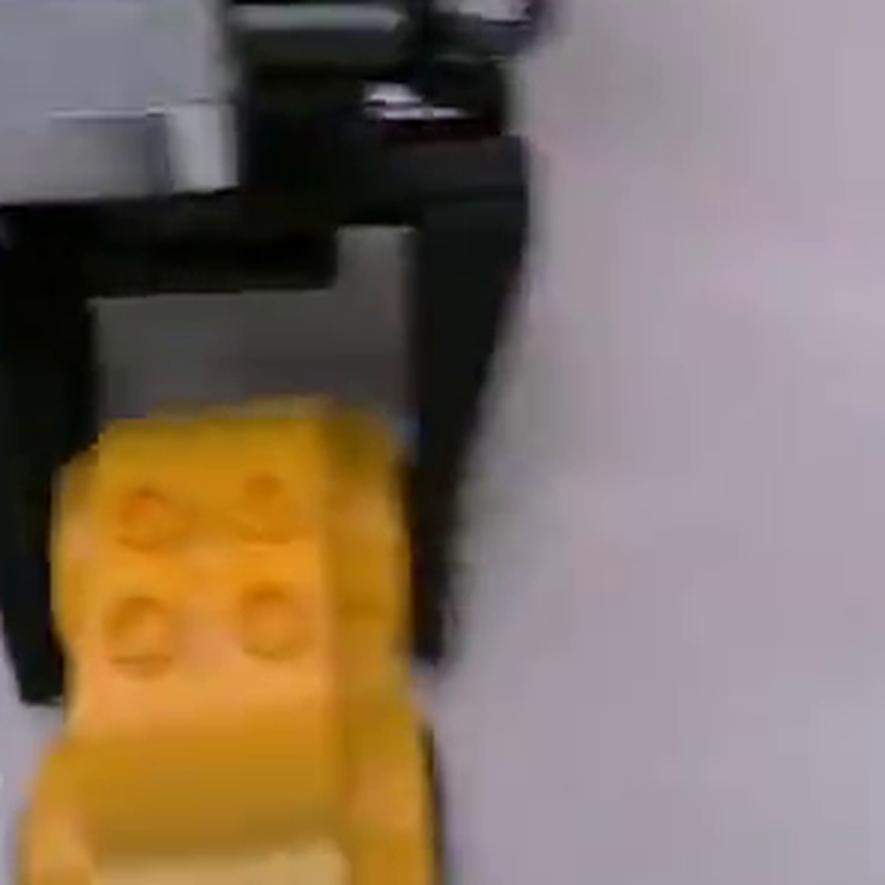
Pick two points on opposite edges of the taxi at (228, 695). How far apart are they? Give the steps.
Physical size: about 5.0 cm
Edges: (67, 695), (417, 695)
Size in pixels = 417 - 67 = 350 px
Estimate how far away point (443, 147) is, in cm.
18.5
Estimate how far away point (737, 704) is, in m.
0.208
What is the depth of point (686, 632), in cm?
21.6
